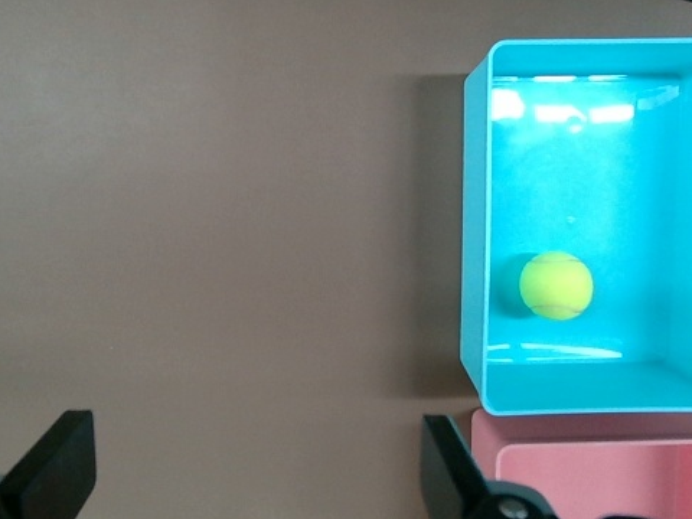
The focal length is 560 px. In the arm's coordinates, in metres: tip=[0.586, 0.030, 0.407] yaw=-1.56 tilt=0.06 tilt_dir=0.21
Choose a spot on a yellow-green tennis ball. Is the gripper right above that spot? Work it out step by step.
Yellow-green tennis ball: at (557, 283)
Where the gripper would land: (289, 259)
Offset right in the picture ≈ 0.248 m
Offset up in the picture ≈ -0.020 m
Picture right, in the arm's axes = (cos(yaw), sin(yaw)) = (cos(-1.56), sin(-1.56)) = (0.011, -1.000)
Picture up, in the arm's axes = (-sin(yaw), cos(yaw)) = (1.000, 0.011)
Move = offset right × picture right + offset up × picture up = 0.248 × (0.011, -1.000) + (-0.020) × (1.000, 0.011) = (-0.017, -0.248) m
New position = tip + move = (0.586, 0.030) + (-0.017, -0.248) = (0.569, -0.218) m
Length of the move = √((-0.017)² + (-0.248)²) = 0.249 m
Lined up (within 0.02 m)? 0.249 ≥ 0.02, so no
